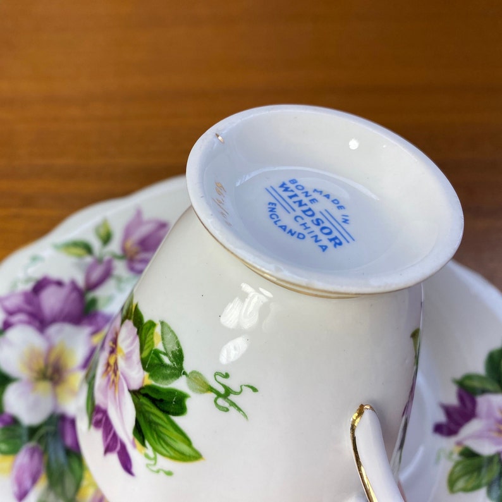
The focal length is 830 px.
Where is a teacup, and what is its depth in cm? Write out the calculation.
Position in the image: (274, 314)
Edge pixels: (157, 497), (387, 131)
Size in the image = sqrt((387 - 157)^2 + (497 - 131)^2) = 432 px
Physical size: about 7.1 cm
Depth = focal length * physical size / size in the image = 830 * 7.1 / 432 = 13.6 cm
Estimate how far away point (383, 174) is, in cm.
14.5
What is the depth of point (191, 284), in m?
0.136
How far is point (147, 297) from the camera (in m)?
0.144
